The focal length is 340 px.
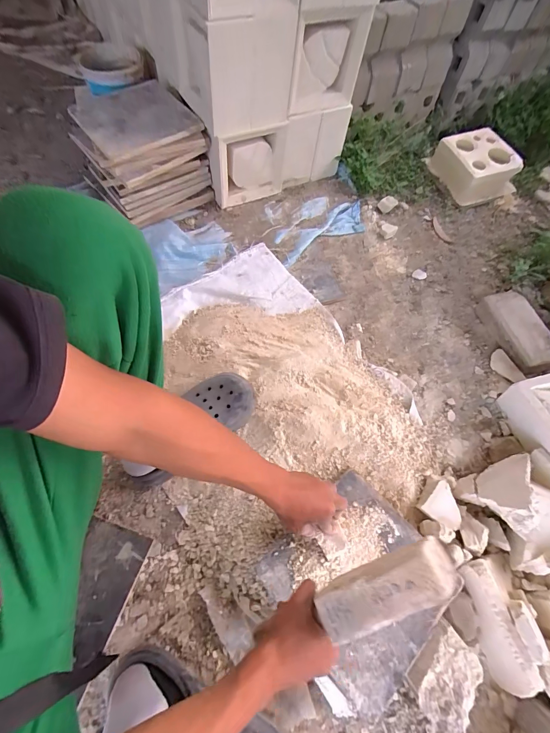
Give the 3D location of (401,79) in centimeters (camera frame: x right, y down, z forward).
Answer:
(38.9, -88.3, 104.6)

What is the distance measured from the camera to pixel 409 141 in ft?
3.918

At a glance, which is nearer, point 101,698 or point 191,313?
point 101,698

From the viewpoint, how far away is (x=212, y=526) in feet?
1.960

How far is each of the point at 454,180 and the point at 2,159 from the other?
4.485 ft

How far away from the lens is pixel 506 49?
1.138m

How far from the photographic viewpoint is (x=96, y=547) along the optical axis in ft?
1.616

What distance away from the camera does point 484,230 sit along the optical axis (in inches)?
42.54

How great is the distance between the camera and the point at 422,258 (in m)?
0.990

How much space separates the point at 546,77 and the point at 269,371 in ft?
4.935

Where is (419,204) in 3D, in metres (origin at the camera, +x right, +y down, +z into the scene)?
(0.474, -0.532, 1.114)

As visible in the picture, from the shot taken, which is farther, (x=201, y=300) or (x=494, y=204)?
(x=494, y=204)

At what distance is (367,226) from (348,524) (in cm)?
83.7

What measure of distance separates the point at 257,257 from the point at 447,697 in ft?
2.946

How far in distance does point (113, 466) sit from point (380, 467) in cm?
50.9

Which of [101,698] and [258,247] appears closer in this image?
[101,698]

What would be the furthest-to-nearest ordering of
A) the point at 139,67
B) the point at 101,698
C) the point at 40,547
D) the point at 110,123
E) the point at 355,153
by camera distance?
the point at 355,153
the point at 139,67
the point at 110,123
the point at 101,698
the point at 40,547

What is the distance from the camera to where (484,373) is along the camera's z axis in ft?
2.641

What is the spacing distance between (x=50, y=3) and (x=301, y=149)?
3.462 ft

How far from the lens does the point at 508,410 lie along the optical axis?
0.720m

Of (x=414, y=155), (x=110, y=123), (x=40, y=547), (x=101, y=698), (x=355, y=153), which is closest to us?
(x=40, y=547)

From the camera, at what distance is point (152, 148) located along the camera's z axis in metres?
0.783

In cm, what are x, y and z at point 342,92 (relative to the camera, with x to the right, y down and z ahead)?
(18.3, -74.5, 92.6)
